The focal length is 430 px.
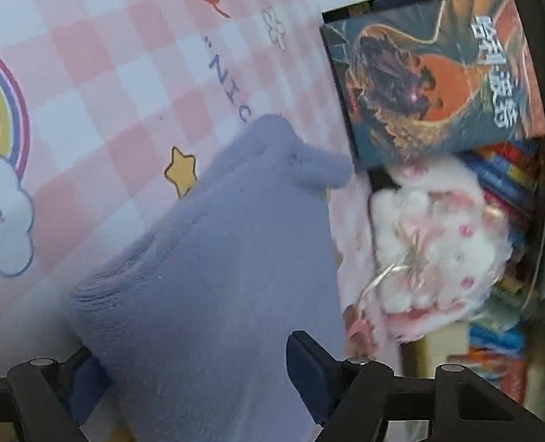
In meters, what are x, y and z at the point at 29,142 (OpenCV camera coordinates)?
(-0.082, -0.028, 0.129)

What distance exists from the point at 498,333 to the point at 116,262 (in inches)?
28.19

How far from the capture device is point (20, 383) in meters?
0.077

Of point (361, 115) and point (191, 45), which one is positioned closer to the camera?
point (191, 45)

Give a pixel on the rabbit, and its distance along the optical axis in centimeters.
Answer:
(427, 244), 47.9 centimeters

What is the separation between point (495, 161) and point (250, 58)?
0.421 meters

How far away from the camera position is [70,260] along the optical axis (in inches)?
5.53

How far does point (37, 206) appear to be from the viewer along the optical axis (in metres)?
0.130

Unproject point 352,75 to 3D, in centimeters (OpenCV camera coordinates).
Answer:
(8.8, -15.3, 43.3)

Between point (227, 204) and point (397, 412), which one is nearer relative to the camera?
point (397, 412)

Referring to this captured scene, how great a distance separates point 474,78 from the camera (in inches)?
16.09

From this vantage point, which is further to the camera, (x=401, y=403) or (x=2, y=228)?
(x=2, y=228)

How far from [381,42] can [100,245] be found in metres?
0.379

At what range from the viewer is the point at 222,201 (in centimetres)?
21.5

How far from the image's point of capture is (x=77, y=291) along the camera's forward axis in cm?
13.9

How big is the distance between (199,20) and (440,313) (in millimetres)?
445

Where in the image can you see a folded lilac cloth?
(208, 279)

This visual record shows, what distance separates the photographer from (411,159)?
479mm

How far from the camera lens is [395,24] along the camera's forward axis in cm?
41.0
